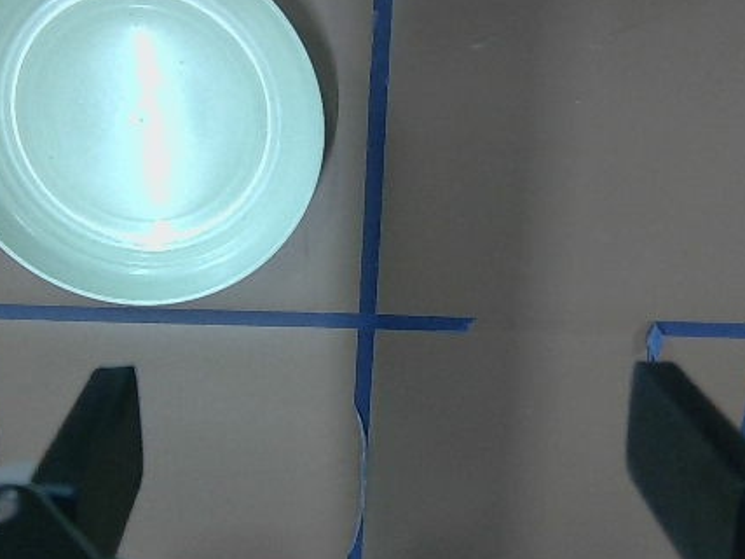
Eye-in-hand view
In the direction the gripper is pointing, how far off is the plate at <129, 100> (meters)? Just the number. 0.281
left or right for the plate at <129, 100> left
